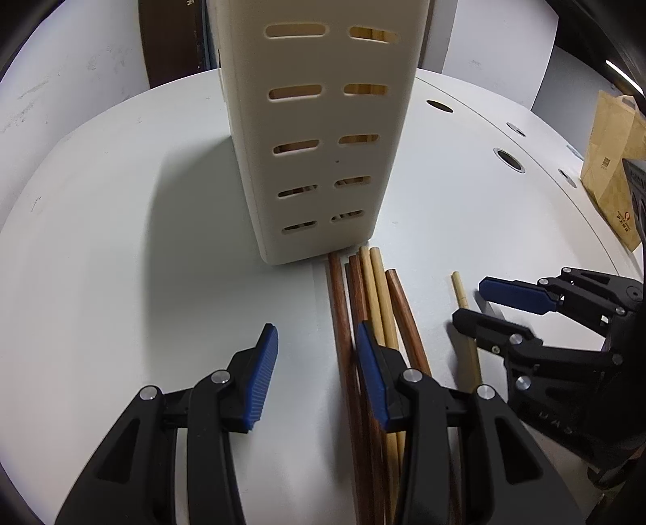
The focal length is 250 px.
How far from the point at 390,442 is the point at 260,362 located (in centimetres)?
7.7

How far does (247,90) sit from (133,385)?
159mm

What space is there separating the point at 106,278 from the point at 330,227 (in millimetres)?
174

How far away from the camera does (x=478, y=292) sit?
0.155m

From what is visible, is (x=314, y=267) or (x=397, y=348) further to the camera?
(x=314, y=267)

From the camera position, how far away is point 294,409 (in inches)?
4.29

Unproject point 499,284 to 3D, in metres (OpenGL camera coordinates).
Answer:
(0.120, -0.009, -0.136)

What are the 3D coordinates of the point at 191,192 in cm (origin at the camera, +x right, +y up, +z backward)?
(-11.2, 6.9, -18.9)

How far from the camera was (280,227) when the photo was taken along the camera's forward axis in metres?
0.124

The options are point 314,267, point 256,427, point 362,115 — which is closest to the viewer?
point 362,115

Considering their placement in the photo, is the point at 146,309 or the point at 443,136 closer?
the point at 146,309

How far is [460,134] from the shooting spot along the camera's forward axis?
0.298 meters

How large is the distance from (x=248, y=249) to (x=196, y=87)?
508 millimetres

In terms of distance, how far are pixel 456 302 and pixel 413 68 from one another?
14.0 centimetres

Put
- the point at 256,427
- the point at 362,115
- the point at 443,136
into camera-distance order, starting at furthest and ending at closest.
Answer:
the point at 443,136
the point at 256,427
the point at 362,115

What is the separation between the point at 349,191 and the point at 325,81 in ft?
0.189

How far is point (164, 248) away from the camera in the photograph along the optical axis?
6.17 inches

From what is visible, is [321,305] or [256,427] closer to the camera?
[256,427]

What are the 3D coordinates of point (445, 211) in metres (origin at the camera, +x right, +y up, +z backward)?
(0.111, 0.054, -0.195)

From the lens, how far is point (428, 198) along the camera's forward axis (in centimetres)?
20.2

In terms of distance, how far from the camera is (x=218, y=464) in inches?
1.70

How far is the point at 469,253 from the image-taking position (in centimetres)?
17.2

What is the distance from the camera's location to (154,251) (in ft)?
0.508
